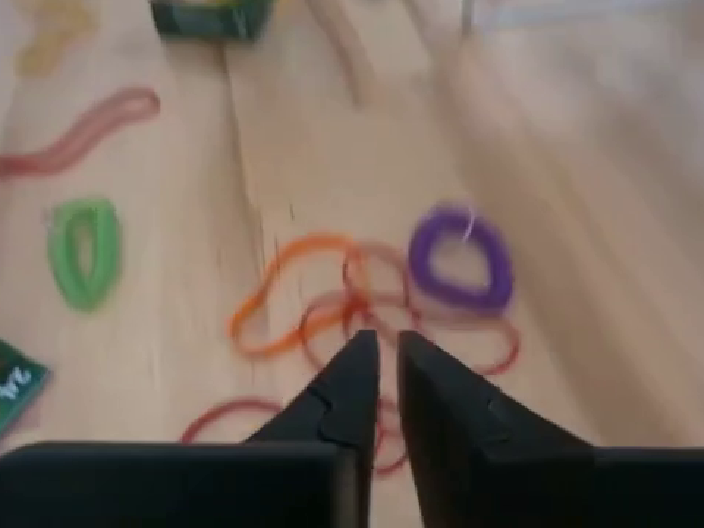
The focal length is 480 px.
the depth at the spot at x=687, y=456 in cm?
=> 3.5
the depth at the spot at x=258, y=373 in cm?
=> 19.1
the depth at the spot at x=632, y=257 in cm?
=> 22.1
